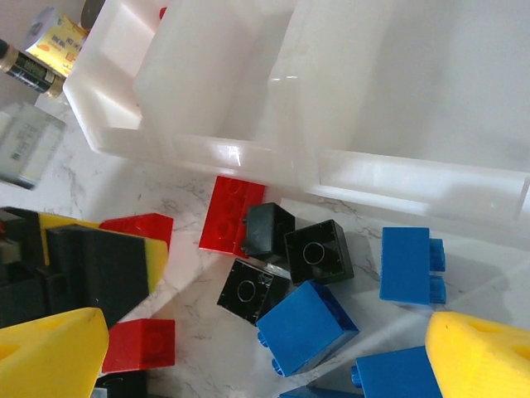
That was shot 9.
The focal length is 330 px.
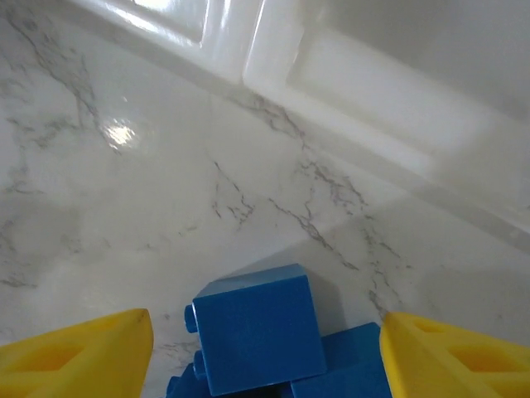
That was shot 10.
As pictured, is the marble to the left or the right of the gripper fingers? left
